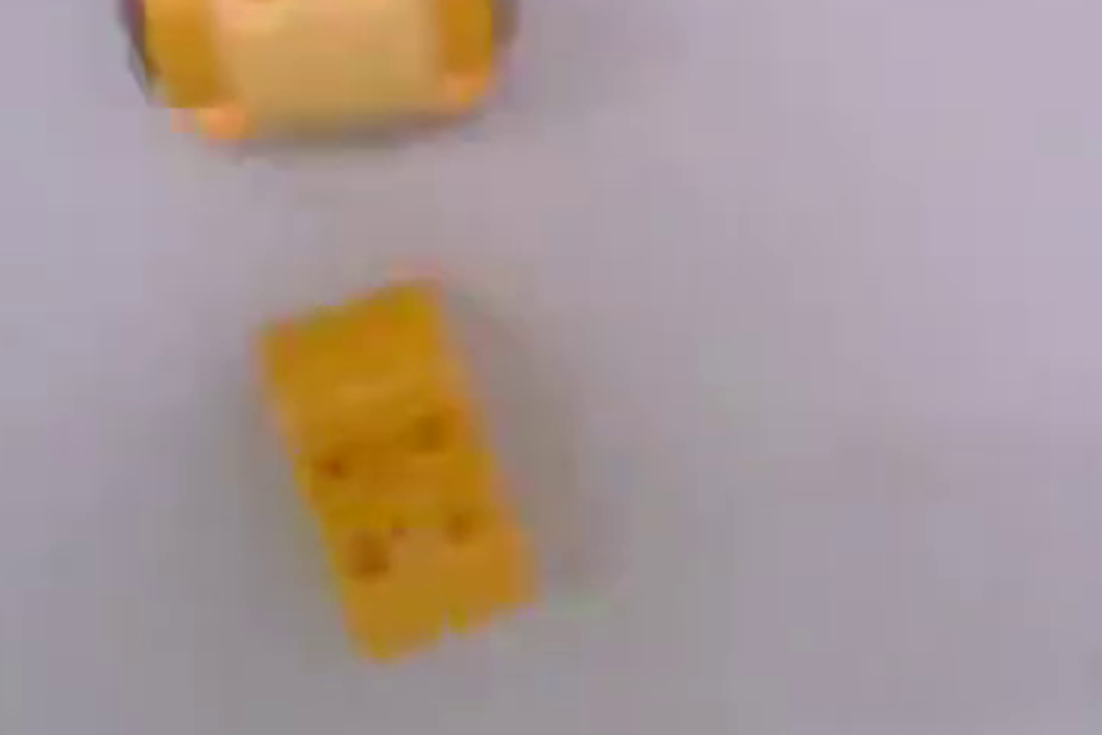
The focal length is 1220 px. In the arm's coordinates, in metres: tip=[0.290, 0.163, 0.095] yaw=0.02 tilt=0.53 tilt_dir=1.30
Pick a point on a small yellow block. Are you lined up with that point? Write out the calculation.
Small yellow block: at (393, 470)
Going straight down, the gripper lands at: (445, 463)
Error right in the image ≈ -0.009 m
Error up in the image ≈ -0.001 m
Image right, in the arm's axes = (cos(yaw), sin(yaw)) = (cos(0.02), sin(0.02)) = (1.000, 0.020)
Image up, in the arm's axes = (-sin(yaw), cos(yaw)) = (-0.020, 1.000)
Move = error right · image right + error up · image up = -0.009 · (1.000, 0.020) + (-0.001) · (-0.020, 1.000) = (-0.009, -0.001) m
Target = tip + move = (0.290, 0.163) + (-0.009, -0.001) = (0.281, 0.162) m
Length of the move = √((-0.009)² + (-0.001)²) = 0.009 m
Lined up (within 0.02 m)? 0.009 < 0.02, so yes
